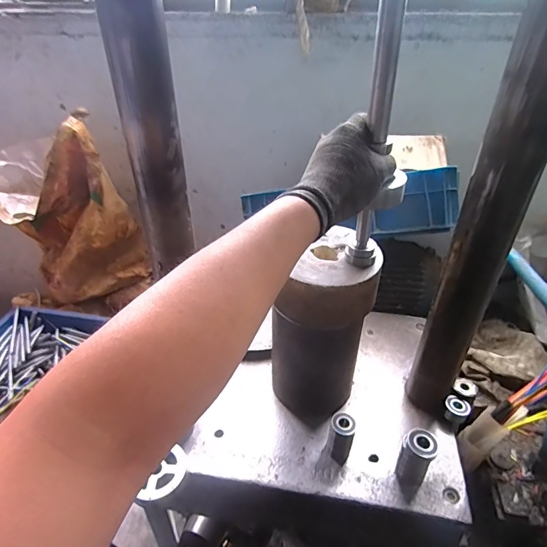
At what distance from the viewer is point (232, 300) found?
0.933 feet

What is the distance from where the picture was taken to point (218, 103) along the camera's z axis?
3.405ft

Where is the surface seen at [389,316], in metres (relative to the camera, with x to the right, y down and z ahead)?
(0.239, 0.088, 0.815)

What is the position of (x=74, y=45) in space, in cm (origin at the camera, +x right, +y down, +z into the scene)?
(-51.0, -58.5, 101.3)

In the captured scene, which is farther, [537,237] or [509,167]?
[537,237]

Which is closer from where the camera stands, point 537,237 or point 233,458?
point 233,458

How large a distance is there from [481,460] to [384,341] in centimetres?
23.9

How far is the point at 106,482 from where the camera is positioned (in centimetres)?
21.6

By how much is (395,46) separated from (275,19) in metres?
0.646

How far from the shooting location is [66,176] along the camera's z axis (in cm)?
102.6

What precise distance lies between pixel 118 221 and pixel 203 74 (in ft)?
1.526

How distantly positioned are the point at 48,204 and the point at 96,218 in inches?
4.85

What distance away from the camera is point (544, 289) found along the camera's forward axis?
2.186 feet

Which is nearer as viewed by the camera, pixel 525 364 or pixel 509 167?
pixel 509 167

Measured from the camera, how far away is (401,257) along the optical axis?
0.934 m

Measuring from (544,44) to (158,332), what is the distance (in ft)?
1.289

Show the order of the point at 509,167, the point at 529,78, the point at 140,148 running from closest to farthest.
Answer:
1. the point at 529,78
2. the point at 509,167
3. the point at 140,148

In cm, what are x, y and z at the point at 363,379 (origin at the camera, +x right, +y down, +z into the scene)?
(15.2, 17.9, 66.8)

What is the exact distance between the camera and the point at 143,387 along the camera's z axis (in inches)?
9.10

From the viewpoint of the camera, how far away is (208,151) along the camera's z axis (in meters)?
1.137

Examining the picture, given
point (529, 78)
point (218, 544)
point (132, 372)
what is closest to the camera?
point (132, 372)

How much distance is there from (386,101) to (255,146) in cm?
75.2

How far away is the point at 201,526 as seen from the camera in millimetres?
842
